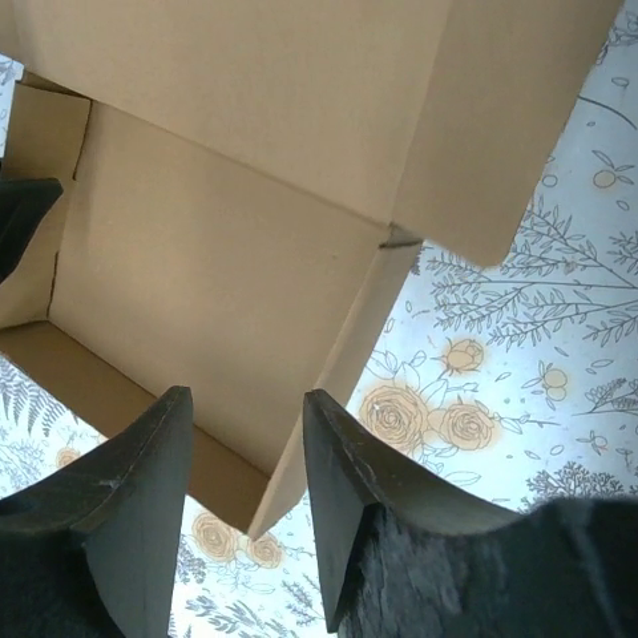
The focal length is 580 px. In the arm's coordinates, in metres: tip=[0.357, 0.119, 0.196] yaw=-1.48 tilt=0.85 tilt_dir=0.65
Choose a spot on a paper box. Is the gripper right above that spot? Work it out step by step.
Paper box: pixel (214, 285)
Where the gripper would land: (433, 301)
Offset right in the image ≈ -0.130 m
Offset up in the image ≈ 0.004 m
Image right, in the arm's axes = (cos(yaw), sin(yaw)) = (cos(-1.48), sin(-1.48)) = (0.091, -0.996)
Image up, in the arm's axes = (-sin(yaw), cos(yaw)) = (0.996, 0.091)
Move = offset right × image right + offset up × image up = -0.130 × (0.091, -0.996) + 0.004 × (0.996, 0.091) = (-0.008, 0.130) m
Target = tip + move = (0.357, 0.119) + (-0.008, 0.130) = (0.349, 0.249) m
Distance to move = √((-0.008)² + 0.130²) = 0.130 m
Lined up (within 0.02 m)? 0.130 ≥ 0.02, so no
